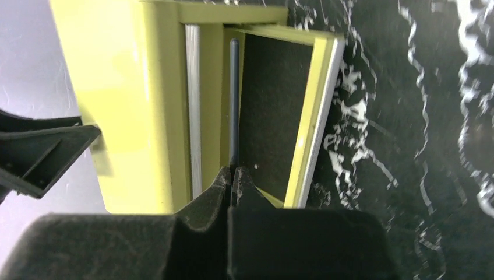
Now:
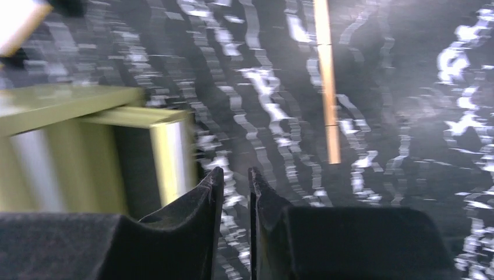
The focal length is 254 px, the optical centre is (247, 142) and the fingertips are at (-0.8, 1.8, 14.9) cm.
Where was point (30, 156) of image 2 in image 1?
[191, 49]
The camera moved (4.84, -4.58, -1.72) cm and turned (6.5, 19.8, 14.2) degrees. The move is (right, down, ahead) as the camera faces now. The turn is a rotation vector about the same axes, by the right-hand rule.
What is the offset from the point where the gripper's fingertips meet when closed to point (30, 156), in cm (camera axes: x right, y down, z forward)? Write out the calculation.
In image 1: (191, 49)
Lens distortion: small
Without the rotation = (191, 49) rotated by (-6.5, -19.8, -14.2) degrees = (70, 98)
Disparity in y = 98 - 156 = -58 px
Pixels from centre = 98 - 142 = -44 px
Depth = (focal length * move down - pixels from centre * move ahead) / disparity = (254 * (-4.58) - (-44) * (-1.72)) / (-58) = (-1163.32 - 75.68) / (-58) = -1239 / (-58) = 21.4 cm
Right of the camera ≈ -18.6 cm
Down from the camera ≈ 1.2 cm
From the fingertips = (right, down, depth) - fingertips = (-18.6, 1.2, 21.4) - (-0.8, 1.8, 14.9) = (-17.8, -0.6, 6.5) cm
Would the fingertips close on that exact spot? no
